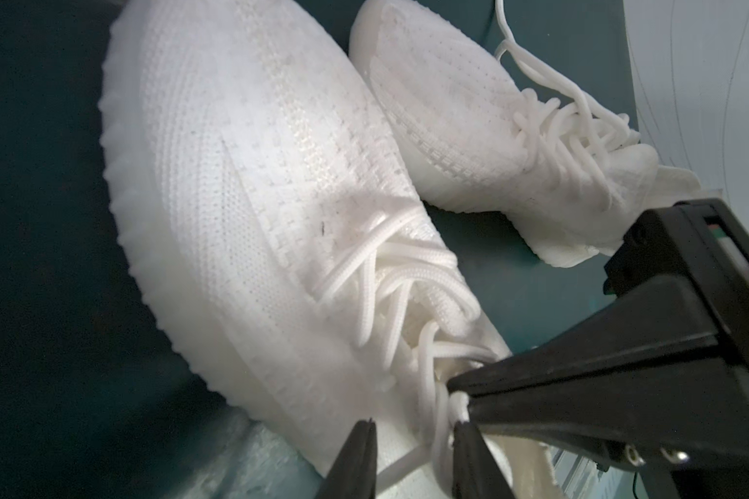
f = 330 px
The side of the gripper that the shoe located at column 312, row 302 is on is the left.
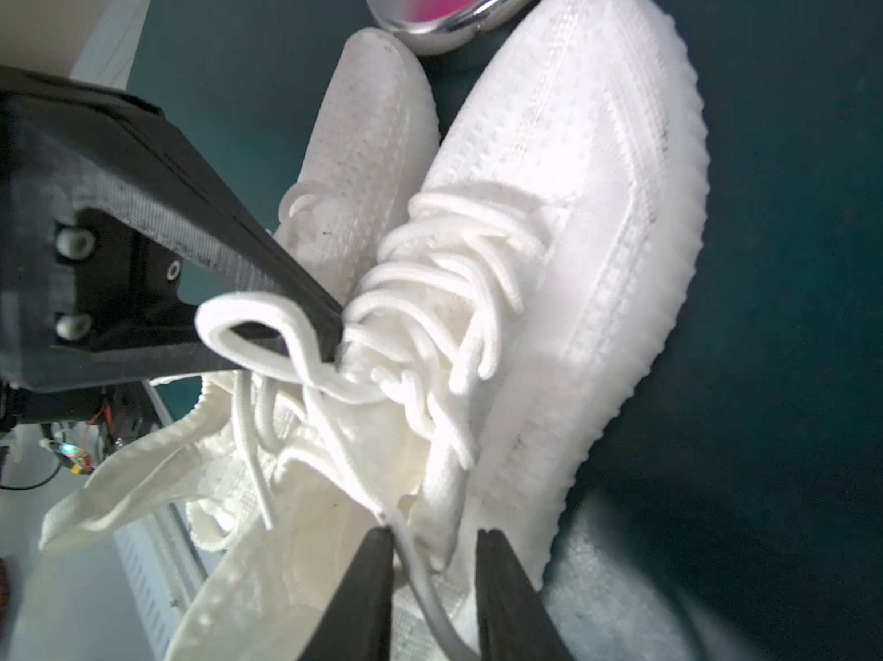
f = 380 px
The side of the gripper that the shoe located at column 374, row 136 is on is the left.
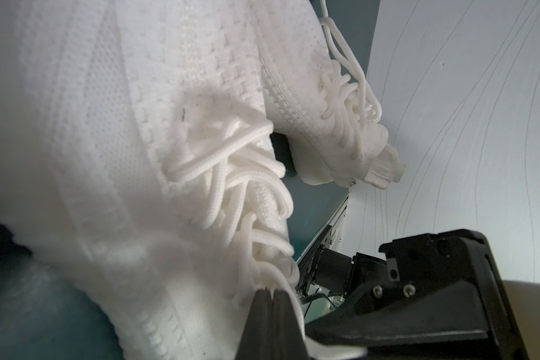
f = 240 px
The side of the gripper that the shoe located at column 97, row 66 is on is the left.
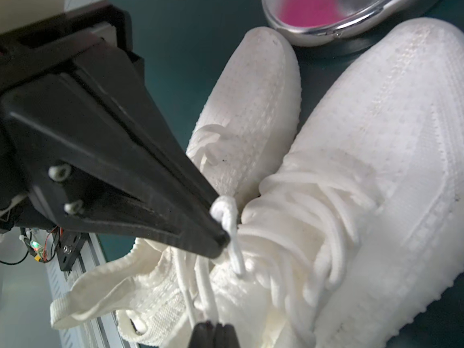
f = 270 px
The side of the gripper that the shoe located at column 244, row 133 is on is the right.
